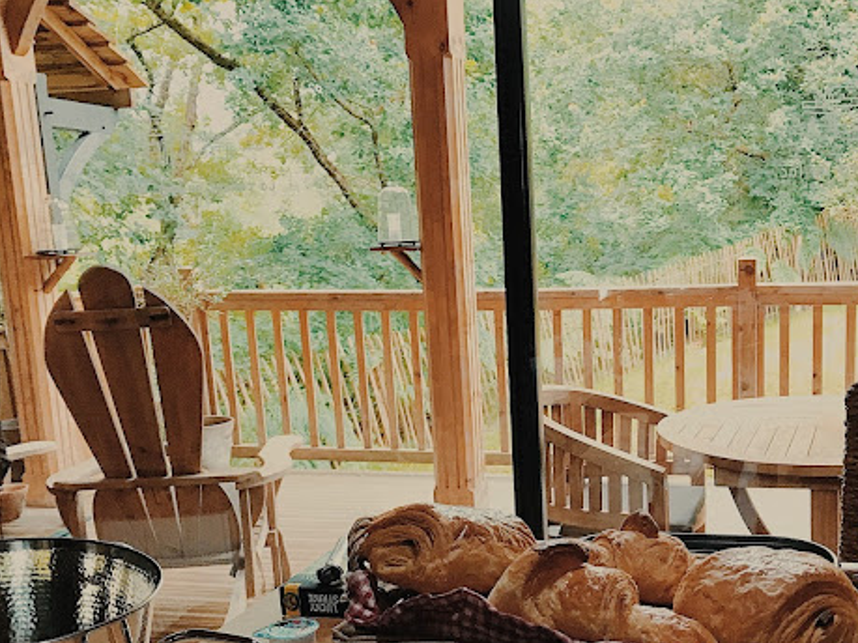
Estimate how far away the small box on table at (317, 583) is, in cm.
129.3
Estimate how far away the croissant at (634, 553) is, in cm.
93.4
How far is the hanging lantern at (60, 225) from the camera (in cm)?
269.5
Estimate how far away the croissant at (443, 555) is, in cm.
92.0
